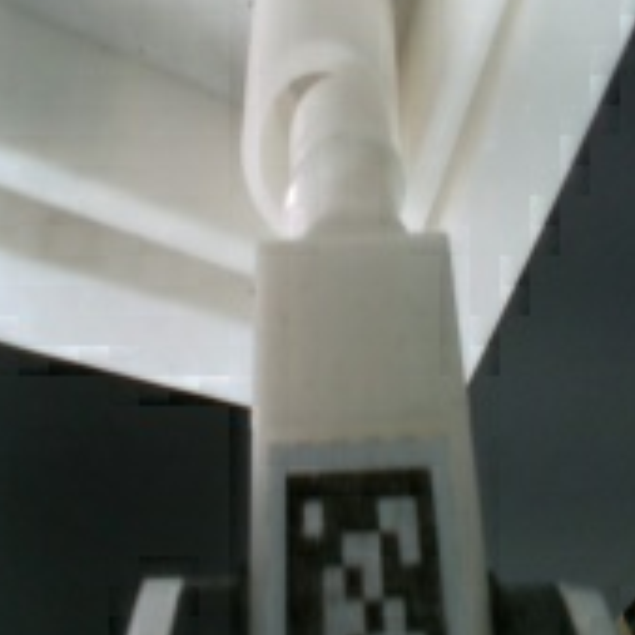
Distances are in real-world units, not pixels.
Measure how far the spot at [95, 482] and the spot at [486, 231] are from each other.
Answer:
167 mm
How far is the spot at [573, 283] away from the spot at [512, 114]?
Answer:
77 mm
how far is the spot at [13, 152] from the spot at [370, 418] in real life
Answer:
87 mm
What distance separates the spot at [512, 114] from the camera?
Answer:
119 mm
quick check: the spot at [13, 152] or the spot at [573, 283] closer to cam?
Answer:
the spot at [13, 152]
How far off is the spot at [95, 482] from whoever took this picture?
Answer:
234 mm
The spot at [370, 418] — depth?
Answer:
77 mm
